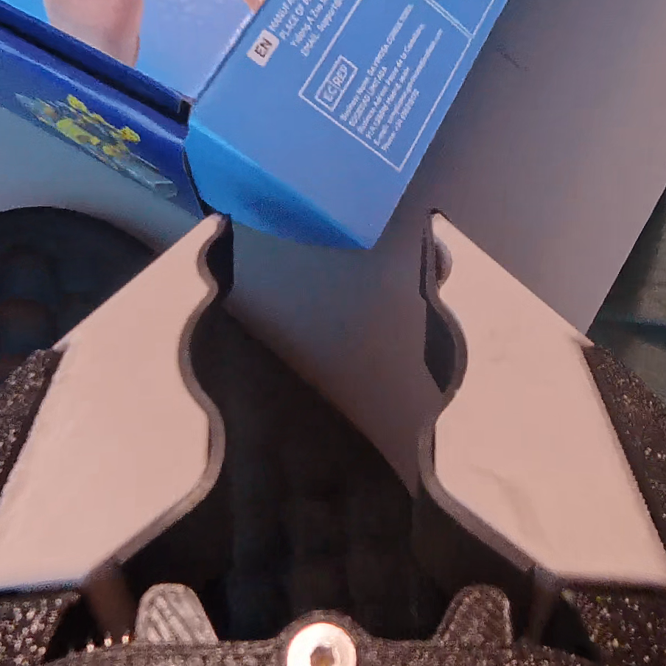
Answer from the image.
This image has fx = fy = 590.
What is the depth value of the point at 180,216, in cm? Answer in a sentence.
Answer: From the lens, the point at 180,216 is about 20 centimetres away.
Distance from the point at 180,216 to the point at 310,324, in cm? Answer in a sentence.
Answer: The straight-line distance between the point at 310,324 and the point at 180,216 is 6 centimetres.
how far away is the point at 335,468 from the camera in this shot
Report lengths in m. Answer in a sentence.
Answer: From the viewpoint of this photo, the point at 335,468 is 0.17 metres away.
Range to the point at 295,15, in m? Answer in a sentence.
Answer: The distance between the lens and the point at 295,15 is 0.13 metres.
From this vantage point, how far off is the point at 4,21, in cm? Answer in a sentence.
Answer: The point at 4,21 appears at a camera distance of 14 centimetres.
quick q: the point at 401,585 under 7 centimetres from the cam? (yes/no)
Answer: No.
